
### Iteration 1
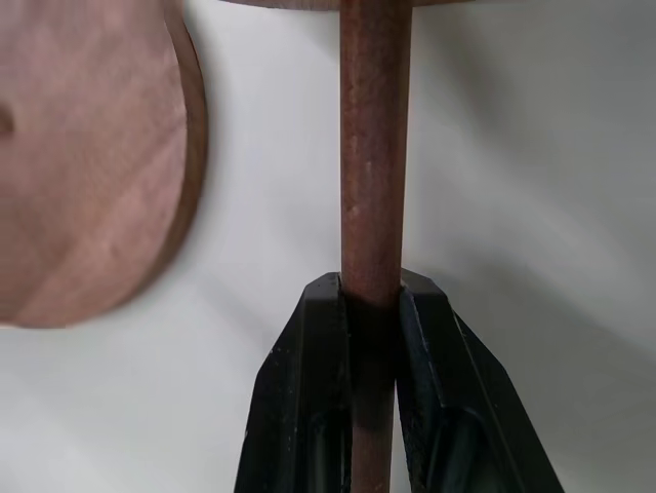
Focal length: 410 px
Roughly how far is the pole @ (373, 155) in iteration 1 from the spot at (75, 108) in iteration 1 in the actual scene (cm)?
11.1 cm
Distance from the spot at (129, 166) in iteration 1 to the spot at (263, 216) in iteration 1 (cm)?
4.6 cm

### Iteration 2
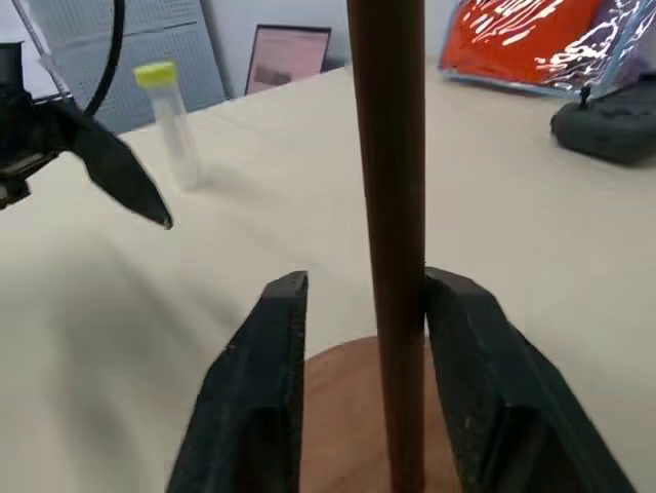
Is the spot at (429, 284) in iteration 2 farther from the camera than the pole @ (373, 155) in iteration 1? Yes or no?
yes
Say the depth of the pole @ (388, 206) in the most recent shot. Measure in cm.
7.7 cm
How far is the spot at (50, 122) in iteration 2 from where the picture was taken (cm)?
17.5 cm
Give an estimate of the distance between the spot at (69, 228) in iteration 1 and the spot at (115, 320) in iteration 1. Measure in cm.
3.8 cm
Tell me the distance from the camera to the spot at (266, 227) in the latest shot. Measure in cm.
32.9 cm
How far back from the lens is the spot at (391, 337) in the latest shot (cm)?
9.3 cm
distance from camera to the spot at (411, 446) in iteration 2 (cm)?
11.2 cm
